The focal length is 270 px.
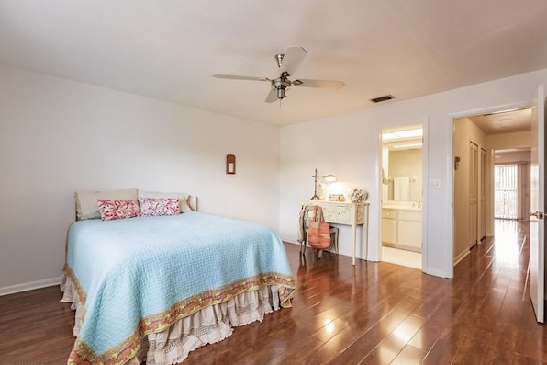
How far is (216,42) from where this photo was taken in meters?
2.40

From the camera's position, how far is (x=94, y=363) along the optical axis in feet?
5.41

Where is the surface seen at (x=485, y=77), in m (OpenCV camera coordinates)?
(2.43, -1.20, 3.10)

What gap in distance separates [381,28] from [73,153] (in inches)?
144

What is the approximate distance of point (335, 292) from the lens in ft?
9.83

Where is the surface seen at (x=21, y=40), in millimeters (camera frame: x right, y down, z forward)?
(-2232, -1254, 2457)

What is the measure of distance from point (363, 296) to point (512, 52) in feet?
9.07

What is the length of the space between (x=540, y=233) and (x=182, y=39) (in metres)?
3.52

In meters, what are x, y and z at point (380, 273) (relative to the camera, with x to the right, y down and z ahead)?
(1.46, 1.23, 3.67)

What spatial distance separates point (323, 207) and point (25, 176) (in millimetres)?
3976

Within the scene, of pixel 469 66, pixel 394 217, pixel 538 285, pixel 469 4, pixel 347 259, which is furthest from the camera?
pixel 394 217

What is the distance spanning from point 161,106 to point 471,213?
5828 millimetres

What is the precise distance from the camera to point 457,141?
166 inches

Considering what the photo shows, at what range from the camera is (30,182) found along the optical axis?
123 inches

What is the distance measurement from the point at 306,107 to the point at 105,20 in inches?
113

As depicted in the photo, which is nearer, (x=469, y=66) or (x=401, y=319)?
(x=401, y=319)

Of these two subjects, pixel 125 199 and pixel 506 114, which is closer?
pixel 125 199

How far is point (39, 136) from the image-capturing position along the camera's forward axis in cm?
318

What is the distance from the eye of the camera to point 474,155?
5214 mm

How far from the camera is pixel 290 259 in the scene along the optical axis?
4.31 m

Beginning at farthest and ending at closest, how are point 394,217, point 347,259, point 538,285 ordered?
point 394,217
point 347,259
point 538,285

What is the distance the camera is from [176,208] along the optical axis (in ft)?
12.0

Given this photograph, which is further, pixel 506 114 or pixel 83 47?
pixel 506 114
